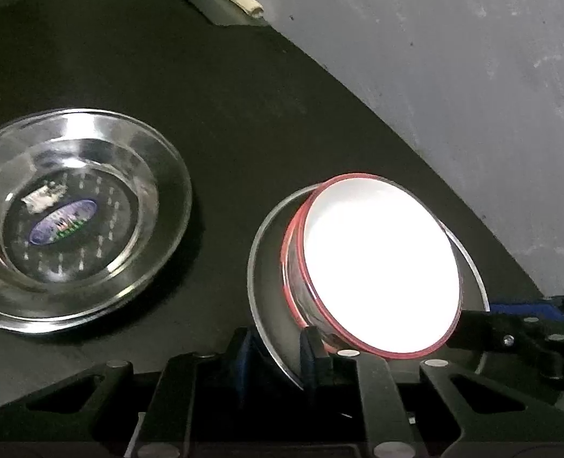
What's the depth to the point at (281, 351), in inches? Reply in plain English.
The point at (281, 351) sits 5.8 inches from the camera.
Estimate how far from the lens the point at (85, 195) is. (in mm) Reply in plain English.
The z-distance from the camera to the point at (85, 195) is 239 millimeters.
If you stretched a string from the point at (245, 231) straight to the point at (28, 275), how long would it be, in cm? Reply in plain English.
The 3D distance between the point at (245, 231) and the point at (28, 275) comes to 14.4 centimeters.
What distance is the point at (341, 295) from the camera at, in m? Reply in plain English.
The camera sees the point at (341, 295) at a depth of 0.154 meters.
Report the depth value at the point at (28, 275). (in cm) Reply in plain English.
The point at (28, 275) is at a depth of 19.8 centimeters.
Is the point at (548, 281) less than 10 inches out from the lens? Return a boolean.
false
